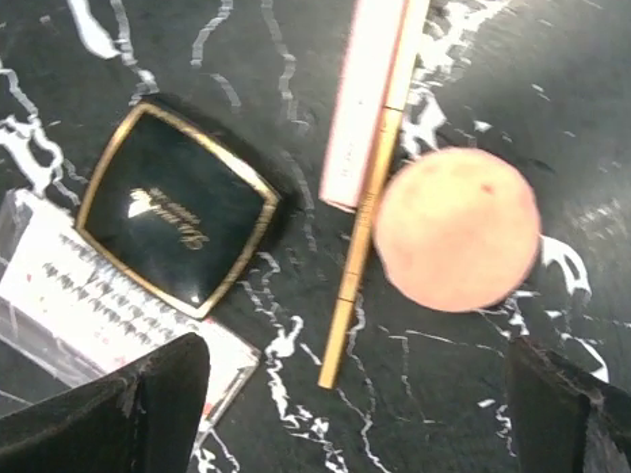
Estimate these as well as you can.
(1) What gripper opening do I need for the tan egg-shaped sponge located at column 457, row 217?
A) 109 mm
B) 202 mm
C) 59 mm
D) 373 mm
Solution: C)
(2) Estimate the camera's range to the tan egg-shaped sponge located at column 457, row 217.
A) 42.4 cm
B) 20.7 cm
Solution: B)
